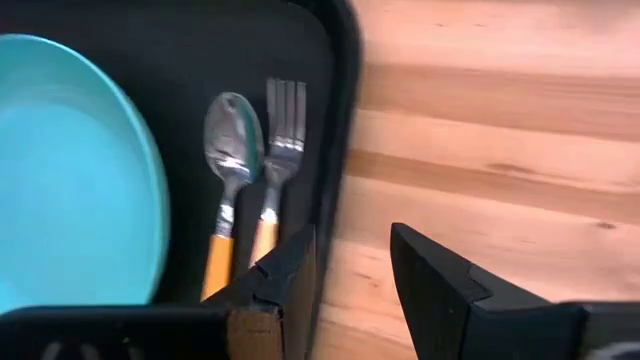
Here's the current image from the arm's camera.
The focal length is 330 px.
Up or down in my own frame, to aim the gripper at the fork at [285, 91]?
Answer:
up
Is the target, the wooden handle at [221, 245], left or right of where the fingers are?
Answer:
left
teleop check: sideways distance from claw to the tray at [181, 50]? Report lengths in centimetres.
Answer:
left: 11.7 centimetres
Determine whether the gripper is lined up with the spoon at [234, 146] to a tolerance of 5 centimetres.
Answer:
no
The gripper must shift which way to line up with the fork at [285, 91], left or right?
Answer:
left
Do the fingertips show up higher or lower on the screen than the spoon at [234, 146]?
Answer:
lower
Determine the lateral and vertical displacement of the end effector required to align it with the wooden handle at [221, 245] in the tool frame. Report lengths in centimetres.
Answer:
left: 8.5 centimetres, down: 6.9 centimetres
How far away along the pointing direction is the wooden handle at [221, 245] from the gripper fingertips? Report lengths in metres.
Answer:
0.104 metres
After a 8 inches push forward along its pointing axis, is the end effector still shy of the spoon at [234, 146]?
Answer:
no
